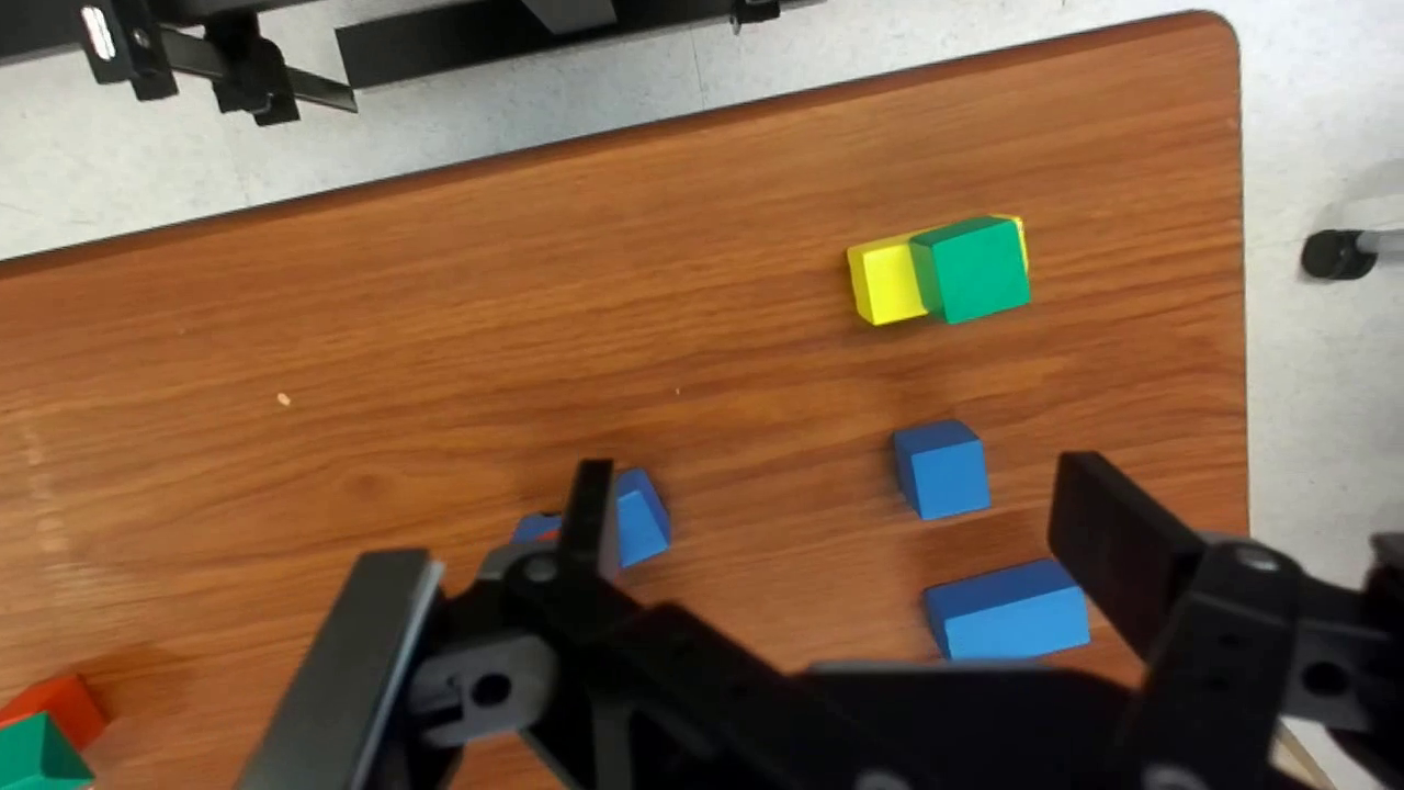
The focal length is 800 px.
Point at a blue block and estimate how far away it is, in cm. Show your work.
Location: (943, 478)
Opposite edges: (933, 424), (950, 514)
Size in the image = √((950 − 933)² + (514 − 424)²) = 92 px
Physical size ≈ 3.9 cm
Distance from the camera = focal length × physical size ÷ size in the image = 800 × 3.9 ÷ 92 = 33.9 cm
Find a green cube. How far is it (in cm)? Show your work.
Location: (967, 254)
Opposite edges: (917, 282), (1026, 255)
Size in the image = √((1026 − 917)² + (282 − 255)²) = 112 px
Physical size ≈ 3.8 cm
Distance from the camera = focal length × physical size ÷ size in the image = 800 × 3.8 ÷ 112 = 27.1 cm
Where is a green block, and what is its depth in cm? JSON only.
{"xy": [31, 742], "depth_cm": 34.0}
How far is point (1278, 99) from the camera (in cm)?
102.8
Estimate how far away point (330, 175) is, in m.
1.03
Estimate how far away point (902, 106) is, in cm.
31.6
